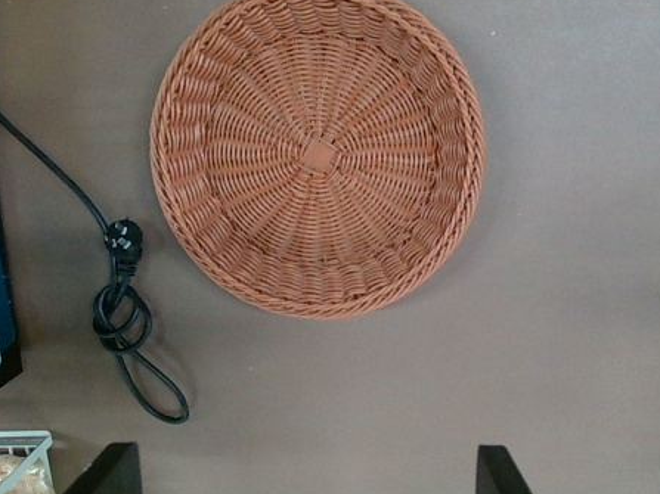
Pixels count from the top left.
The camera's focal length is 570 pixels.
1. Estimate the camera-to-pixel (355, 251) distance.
0.560 metres
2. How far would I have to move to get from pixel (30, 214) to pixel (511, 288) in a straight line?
0.494 metres
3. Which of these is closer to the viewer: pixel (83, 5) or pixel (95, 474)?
pixel (95, 474)
